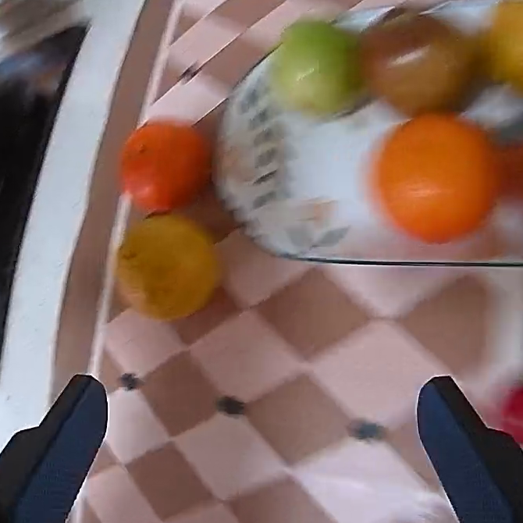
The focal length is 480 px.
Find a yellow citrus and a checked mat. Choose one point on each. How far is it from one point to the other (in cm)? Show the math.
Yellow citrus: pixel (168, 265), depth ≈ 25.7 cm
Checked mat: pixel (311, 372), depth ≈ 25.8 cm
Offset across the image ≈ 9.7 cm
Depth offset = 25.8 - 25.7 = 0.1 cm
Total distance = √(offset across the image² + depth offset²) = √(9.7² + 0.1²) = 9.7 cm
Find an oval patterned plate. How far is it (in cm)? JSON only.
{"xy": [288, 185], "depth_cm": 28.3}
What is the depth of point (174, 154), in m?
0.293
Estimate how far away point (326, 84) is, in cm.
24.1
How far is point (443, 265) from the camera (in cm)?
21.6
